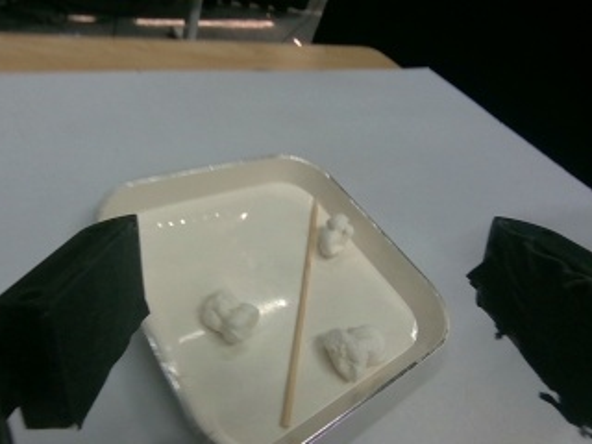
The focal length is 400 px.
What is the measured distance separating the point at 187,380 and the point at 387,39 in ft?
3.477

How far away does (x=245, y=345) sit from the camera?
186 mm

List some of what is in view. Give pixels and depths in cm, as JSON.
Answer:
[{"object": "thin wooden stick", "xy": [302, 306], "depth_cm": 21.1}]

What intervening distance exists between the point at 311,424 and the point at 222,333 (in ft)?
0.180

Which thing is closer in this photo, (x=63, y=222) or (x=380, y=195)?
(x=63, y=222)

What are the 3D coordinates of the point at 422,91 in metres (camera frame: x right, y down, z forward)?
(0.150, -0.156, 0.487)

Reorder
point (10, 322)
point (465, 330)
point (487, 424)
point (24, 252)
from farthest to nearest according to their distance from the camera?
point (465, 330)
point (487, 424)
point (24, 252)
point (10, 322)

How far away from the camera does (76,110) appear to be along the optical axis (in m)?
0.264

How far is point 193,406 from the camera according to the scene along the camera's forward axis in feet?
0.525

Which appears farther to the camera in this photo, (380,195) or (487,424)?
(380,195)

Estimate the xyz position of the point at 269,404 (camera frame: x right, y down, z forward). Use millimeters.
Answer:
(-12, 78, 172)

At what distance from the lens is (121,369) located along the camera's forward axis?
0.162m

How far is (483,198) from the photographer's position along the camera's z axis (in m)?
0.357

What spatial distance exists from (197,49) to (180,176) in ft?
0.830

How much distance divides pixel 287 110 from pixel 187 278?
0.670 ft

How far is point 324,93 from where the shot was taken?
0.399m

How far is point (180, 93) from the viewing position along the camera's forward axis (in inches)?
12.49

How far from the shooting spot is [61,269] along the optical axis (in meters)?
0.069
